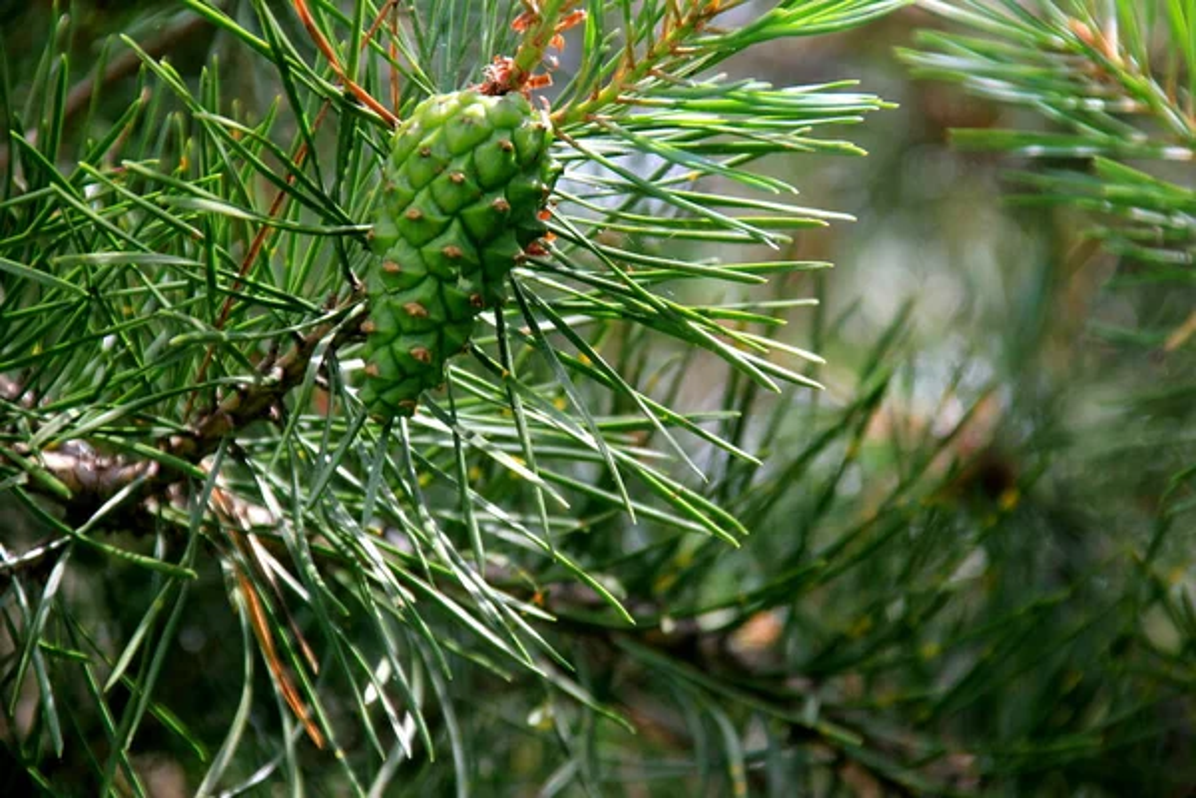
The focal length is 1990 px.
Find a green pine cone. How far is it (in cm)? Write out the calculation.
Position in the image: (449, 234)
Endpoints: (381, 413), (509, 94)
Size in the image = √((509 - 381)² + (413 - 94)²) = 344 px
Actual size ≈ 4.4 cm
Distance from the camera = focal length × actual size / size in the image = 1990 × 4.4 / 344 = 25.5 cm
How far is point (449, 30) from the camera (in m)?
0.28
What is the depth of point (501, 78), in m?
0.26
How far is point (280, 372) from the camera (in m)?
0.28
